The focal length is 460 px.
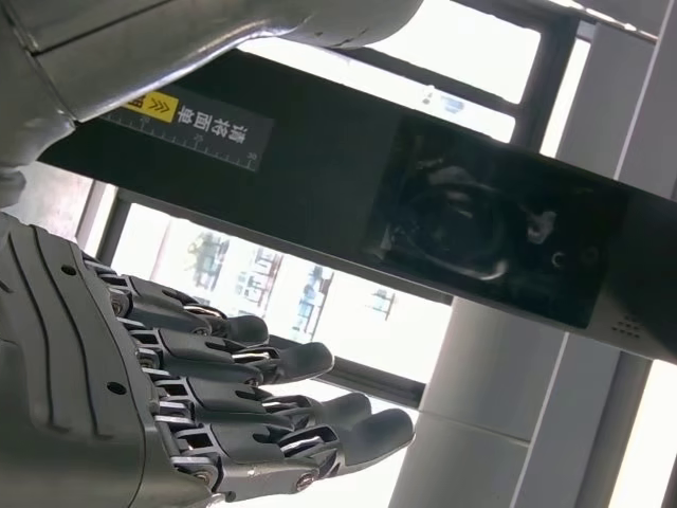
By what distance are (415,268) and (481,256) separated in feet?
0.221

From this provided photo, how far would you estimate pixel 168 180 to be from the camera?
1.281 ft

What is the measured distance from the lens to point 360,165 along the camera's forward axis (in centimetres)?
41.8

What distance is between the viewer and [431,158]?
1.408ft

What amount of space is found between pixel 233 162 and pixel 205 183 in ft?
0.100

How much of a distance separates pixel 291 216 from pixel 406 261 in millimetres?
117

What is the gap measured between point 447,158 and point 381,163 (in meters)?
0.064

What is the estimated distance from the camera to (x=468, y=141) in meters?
0.435

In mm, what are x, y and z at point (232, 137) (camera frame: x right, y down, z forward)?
(-94, -103, 395)

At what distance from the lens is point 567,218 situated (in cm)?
45.8

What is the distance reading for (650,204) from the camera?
47.2 cm

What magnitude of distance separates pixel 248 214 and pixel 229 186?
2.9 cm

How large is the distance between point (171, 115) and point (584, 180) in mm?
394

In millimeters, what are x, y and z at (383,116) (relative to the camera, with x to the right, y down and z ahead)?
(40, -125, 418)

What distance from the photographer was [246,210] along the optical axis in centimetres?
40.5

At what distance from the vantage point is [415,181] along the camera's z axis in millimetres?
429

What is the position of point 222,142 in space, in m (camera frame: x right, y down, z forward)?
(-0.102, -0.098, 0.394)

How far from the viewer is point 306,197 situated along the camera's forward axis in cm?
41.3
